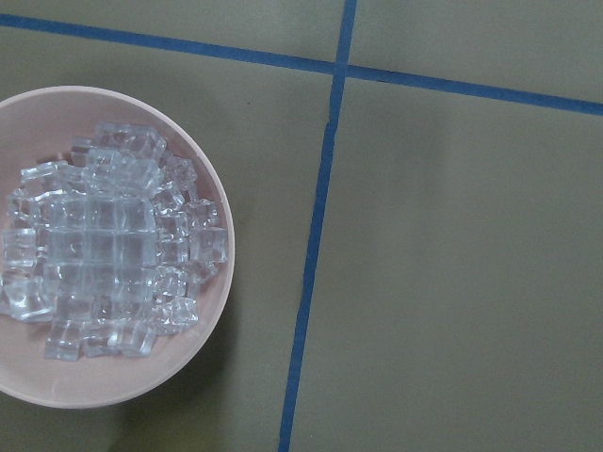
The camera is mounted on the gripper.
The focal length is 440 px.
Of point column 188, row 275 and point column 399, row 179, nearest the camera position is point column 188, row 275.
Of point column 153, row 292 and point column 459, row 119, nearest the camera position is point column 153, row 292.
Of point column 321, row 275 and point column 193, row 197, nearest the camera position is point column 193, row 197.
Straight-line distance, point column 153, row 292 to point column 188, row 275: 2.7 centimetres.
